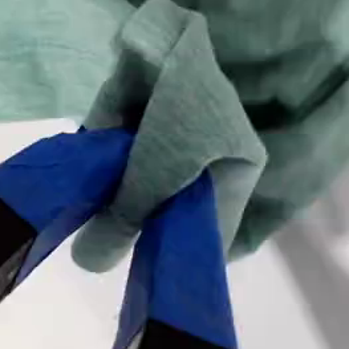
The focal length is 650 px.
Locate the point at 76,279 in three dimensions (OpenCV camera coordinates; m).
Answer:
(-0.043, 0.045, 0.280)

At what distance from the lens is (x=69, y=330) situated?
0.958 ft

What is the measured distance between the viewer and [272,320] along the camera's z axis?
233 millimetres

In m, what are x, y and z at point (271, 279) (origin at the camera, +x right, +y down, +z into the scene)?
(0.034, 0.037, 0.229)

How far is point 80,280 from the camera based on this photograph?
279 mm

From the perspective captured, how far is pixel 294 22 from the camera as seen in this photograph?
16.9 centimetres

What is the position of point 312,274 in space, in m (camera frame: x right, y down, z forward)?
(0.046, 0.033, 0.220)

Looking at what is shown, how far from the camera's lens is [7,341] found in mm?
317

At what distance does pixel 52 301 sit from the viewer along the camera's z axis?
0.292 m

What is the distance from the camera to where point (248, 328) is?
240mm

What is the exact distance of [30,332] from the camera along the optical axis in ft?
1.004

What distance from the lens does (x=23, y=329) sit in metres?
0.308
